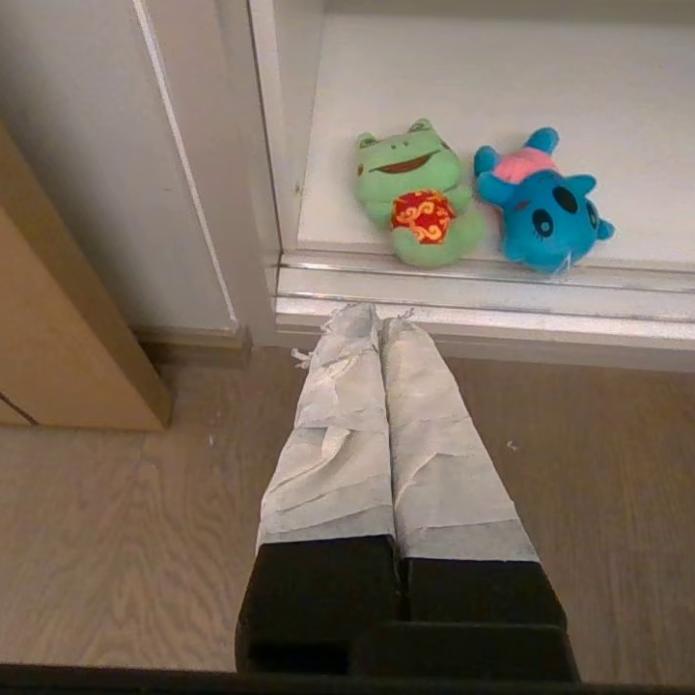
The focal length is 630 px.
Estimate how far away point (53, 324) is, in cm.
48.8
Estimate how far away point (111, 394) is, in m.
0.63
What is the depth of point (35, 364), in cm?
55.9
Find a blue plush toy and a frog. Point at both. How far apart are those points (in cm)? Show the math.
Blue plush toy: pixel (555, 225), depth ≈ 68.0 cm
Frog: pixel (413, 194), depth ≈ 72.1 cm
Difference in the image plane ≈ 15.5 cm
Depth difference = 72.1 - 68.0 = 4.1 cm
Total distance = √(difference in the image plane² + depth difference²) = √(15.5² + 4.1²) = 16.0 cm
